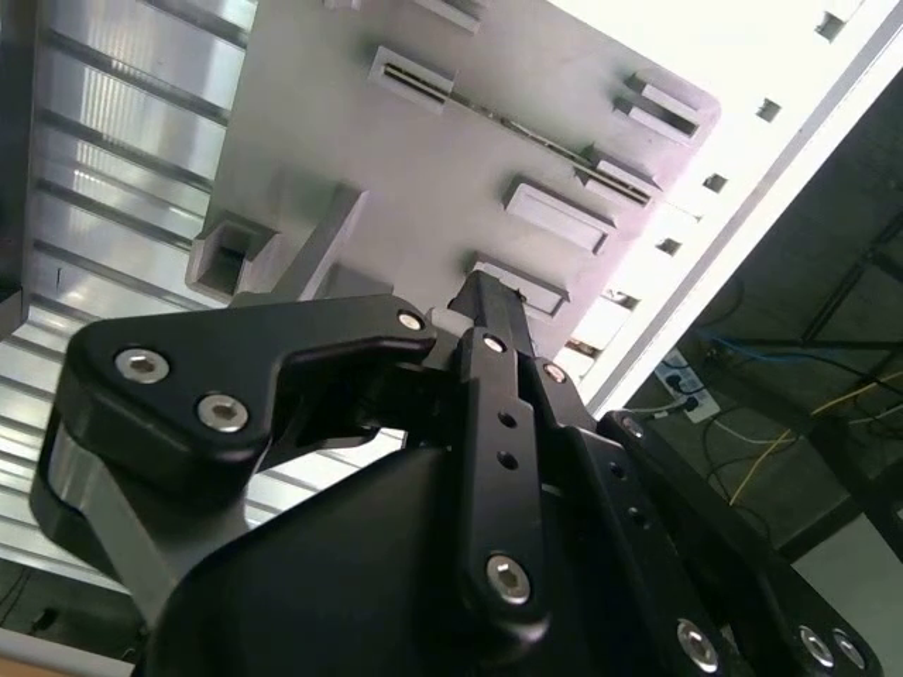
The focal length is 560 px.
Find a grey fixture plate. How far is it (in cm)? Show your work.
Position in the image: (315, 127)
Endpoints: (242, 68), (648, 215)
Span in the image = sqrt((648 - 242)**2 + (215 - 68)**2) = 432 px
Real span ~ 21.6 cm
Depth = focal length * real span / span in the image = 560 * 21.6 / 432 = 28.0 cm
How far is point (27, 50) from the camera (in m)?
0.253
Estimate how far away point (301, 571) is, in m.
0.062
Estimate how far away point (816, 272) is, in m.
1.183
